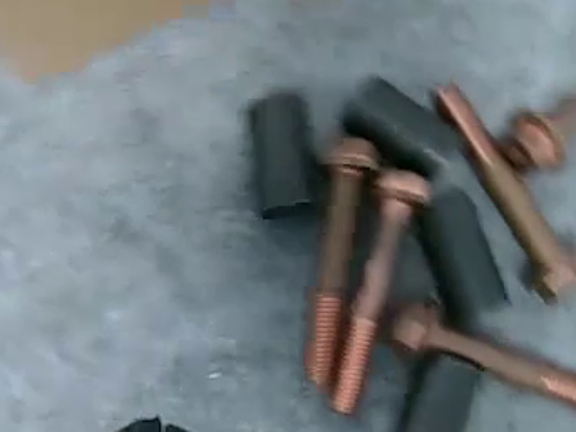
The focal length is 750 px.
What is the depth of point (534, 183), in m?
0.24
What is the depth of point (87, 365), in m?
0.24
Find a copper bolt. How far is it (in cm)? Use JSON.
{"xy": [419, 330], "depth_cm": 21.9}
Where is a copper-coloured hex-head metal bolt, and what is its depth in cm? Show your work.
Location: (404, 191)
Edge pixels: (331, 404), (409, 172)
Span in the image = √((409 − 331)² + (404 − 172)²) = 245 px
Real span ≈ 7.2 cm
Depth = focal length × real span ÷ span in the image = 750 × 7.2 ÷ 245 = 22.0 cm
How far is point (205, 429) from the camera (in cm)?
23.3
